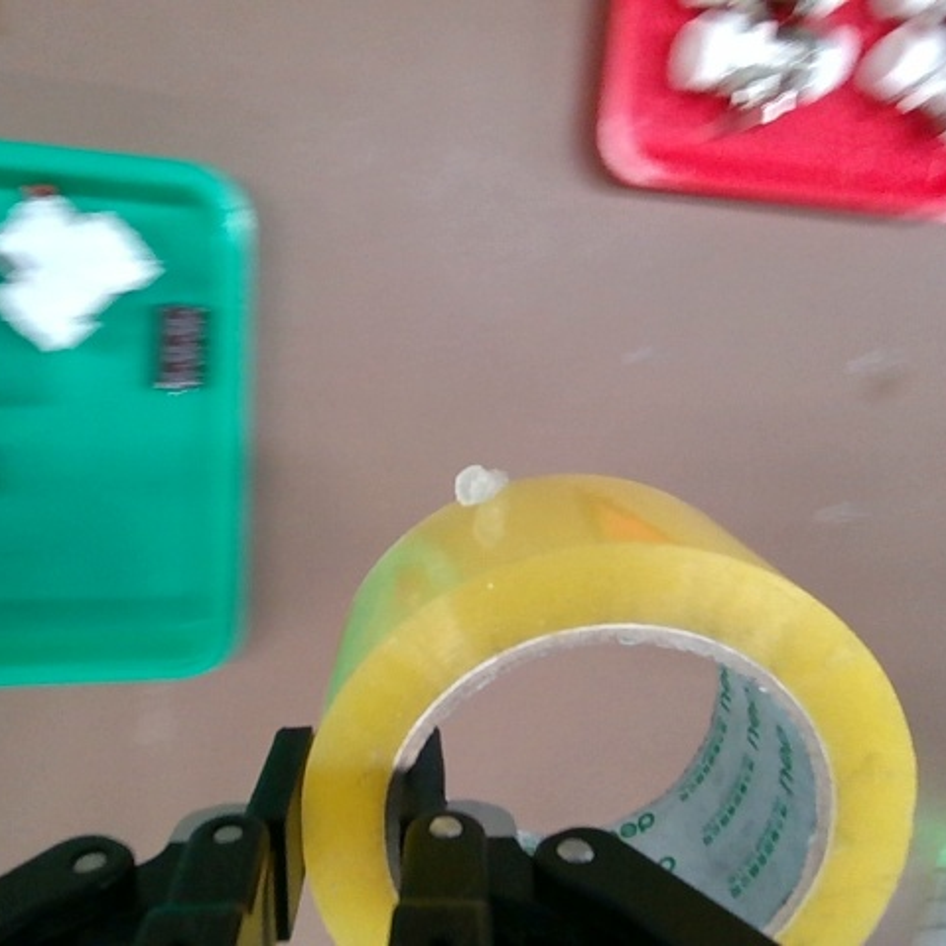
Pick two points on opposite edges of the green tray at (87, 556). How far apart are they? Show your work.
Real size ≈ 33.2 cm
Edge pixels: (11, 142), (11, 682)
Size in the image = 682 − 142 = 540 px
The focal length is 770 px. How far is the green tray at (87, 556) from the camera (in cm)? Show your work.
Depth = focal length × real size / size in the image = 770 × 33.2 / 540 = 47.3 cm
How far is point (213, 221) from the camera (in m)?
0.464
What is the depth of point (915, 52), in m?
0.517
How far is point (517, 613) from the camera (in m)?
0.128
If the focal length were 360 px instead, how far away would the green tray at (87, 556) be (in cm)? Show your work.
Depth = focal length × real size / size in the image = 360 × 33.2 / 540 = 22.1 cm
